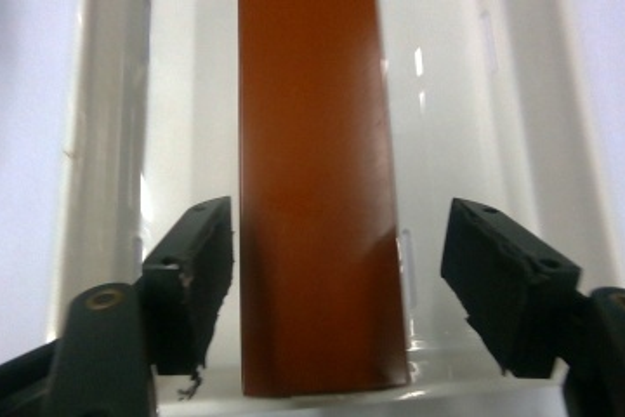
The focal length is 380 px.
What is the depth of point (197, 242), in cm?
7.5
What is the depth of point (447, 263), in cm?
9.6
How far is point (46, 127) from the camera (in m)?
0.169
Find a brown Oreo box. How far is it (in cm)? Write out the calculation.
Position in the image: (316, 174)
Edge pixels: (239, 199), (394, 197)
Size in the image = sqrt((394 - 239)^2 + (199 - 197)^2) = 155 px
True size ≈ 4.8 cm
Depth = focal length * true size / size in the image = 380 * 4.8 / 155 = 11.8 cm
